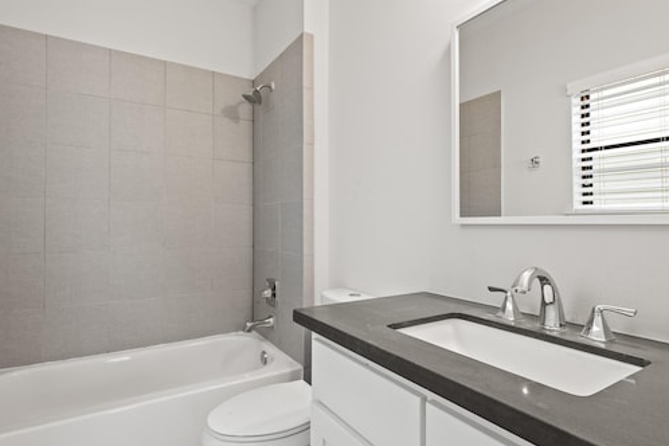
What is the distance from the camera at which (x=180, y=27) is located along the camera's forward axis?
7.68 ft

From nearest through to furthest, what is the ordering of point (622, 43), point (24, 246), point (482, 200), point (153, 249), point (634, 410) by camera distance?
point (634, 410), point (622, 43), point (482, 200), point (24, 246), point (153, 249)

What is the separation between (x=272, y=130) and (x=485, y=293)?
1609mm

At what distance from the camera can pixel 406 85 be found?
4.99ft

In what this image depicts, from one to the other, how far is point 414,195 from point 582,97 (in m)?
0.63

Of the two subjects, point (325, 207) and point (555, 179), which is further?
point (325, 207)

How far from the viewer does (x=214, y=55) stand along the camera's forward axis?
245 centimetres

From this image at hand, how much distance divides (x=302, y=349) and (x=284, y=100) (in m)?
1.39

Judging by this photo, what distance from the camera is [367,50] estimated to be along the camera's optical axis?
5.71 feet

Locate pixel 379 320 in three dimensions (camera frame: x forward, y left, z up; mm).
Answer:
(1010, -118, -261)

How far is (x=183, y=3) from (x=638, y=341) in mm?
2742

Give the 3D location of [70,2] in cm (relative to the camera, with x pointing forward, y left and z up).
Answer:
(202, 145, 121)

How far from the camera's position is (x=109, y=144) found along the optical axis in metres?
2.10

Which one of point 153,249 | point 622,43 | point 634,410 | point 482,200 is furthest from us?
point 153,249

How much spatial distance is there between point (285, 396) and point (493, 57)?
56.9 inches

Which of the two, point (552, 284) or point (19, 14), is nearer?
point (552, 284)

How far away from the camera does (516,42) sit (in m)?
1.13

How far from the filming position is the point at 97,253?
2.06m

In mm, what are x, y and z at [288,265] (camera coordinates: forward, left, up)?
(2104, 266, -239)

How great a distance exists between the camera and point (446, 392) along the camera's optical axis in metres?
0.63

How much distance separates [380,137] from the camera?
1.65 metres

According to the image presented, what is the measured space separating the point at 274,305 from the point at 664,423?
191cm

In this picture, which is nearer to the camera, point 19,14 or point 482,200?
point 482,200
